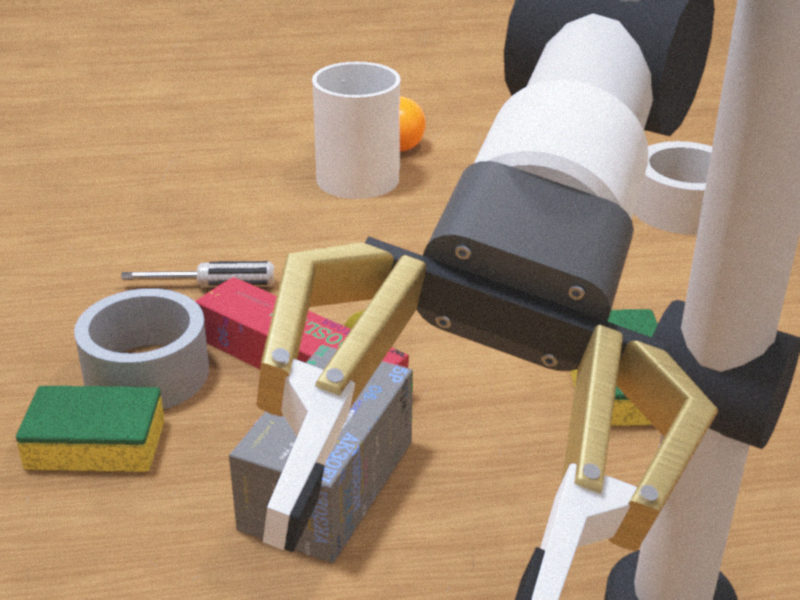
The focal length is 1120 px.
estimated depth of the mug at pixel (357, 129): 42.0 inches
nearer of the screwdriver at pixel (216, 274) and the sponge at pixel (91, 428): the sponge
point (333, 583) distance to camera: 27.5 inches
point (327, 140) or point (249, 494) in front: point (249, 494)
lens-to-point (156, 434) distance: 31.5 inches
depth reading for point (307, 425): 10.9 inches
point (411, 435) depth: 31.7 inches
point (629, 466) range from camera: 31.1 inches
